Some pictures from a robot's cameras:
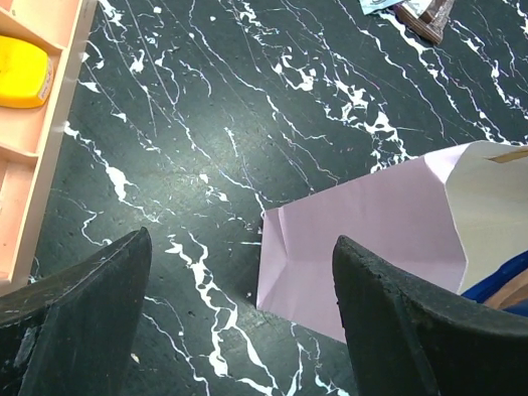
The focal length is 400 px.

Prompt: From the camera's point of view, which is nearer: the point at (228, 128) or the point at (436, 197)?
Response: The point at (436, 197).

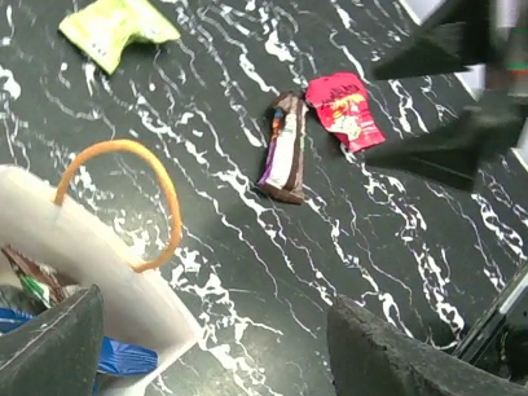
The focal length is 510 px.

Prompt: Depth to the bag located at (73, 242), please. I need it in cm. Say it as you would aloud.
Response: Twenty-nine centimetres.

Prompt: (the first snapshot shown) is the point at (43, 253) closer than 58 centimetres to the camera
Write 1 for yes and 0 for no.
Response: 1

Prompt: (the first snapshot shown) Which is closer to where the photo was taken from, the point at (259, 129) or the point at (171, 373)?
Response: The point at (171, 373).

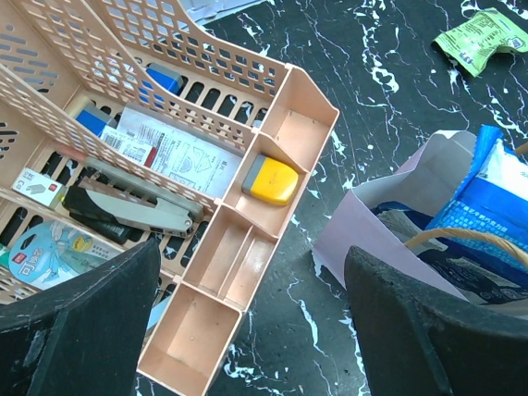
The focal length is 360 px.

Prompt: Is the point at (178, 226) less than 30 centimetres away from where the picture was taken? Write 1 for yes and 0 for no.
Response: 0

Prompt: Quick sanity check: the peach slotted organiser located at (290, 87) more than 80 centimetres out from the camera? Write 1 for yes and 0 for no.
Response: 0

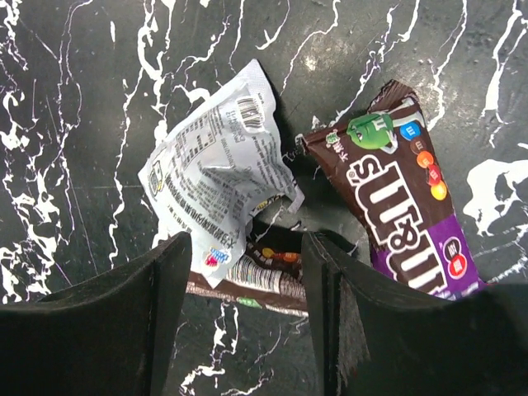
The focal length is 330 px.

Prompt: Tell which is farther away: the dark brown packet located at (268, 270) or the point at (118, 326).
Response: The dark brown packet located at (268, 270).

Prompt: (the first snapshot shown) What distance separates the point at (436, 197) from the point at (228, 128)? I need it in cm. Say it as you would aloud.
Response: Twenty-two centimetres.

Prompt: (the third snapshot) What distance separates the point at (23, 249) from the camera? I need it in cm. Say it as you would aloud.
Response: Thirty-nine centimetres.

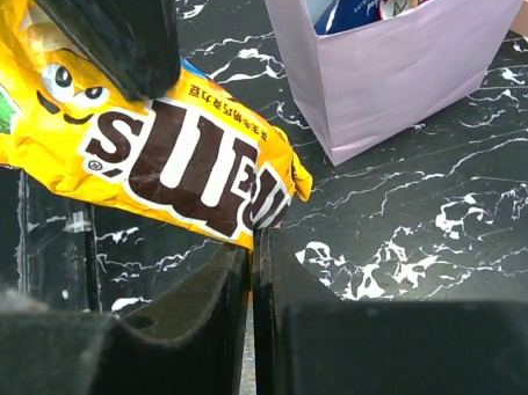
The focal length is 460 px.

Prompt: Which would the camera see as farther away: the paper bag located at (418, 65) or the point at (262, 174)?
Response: The paper bag located at (418, 65).

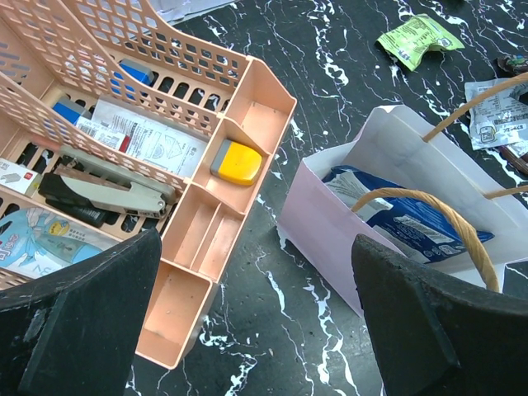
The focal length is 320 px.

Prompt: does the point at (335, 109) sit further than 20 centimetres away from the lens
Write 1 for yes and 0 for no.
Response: 1

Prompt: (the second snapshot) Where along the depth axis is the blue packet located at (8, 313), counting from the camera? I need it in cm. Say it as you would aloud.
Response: Twenty-six centimetres.

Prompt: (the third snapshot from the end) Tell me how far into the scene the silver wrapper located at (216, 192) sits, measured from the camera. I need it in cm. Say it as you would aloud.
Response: Sixteen centimetres.

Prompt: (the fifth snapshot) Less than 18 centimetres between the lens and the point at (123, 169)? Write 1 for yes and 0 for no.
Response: 1

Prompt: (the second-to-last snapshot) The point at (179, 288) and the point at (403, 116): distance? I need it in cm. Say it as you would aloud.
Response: Thirty centimetres.

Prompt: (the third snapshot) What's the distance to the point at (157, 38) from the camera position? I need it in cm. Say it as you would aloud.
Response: Forty-four centimetres.

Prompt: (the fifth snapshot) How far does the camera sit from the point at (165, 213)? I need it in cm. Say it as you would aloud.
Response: Eleven centimetres.

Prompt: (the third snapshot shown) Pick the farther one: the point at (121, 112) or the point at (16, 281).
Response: The point at (121, 112).

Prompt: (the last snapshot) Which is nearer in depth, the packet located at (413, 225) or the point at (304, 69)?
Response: The packet located at (413, 225).

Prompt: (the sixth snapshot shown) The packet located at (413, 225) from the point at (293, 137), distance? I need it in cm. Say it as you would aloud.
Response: Twenty-two centimetres.

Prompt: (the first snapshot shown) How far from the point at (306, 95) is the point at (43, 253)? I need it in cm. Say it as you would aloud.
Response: Twenty-six centimetres.

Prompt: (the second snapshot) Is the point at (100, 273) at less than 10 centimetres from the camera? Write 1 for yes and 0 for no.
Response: 0

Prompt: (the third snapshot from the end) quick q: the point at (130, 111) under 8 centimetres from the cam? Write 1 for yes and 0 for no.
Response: 0

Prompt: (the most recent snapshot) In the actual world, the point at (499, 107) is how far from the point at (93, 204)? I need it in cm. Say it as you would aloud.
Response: Fifty-three centimetres.

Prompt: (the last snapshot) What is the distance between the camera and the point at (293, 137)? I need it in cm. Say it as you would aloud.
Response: Forty-four centimetres.

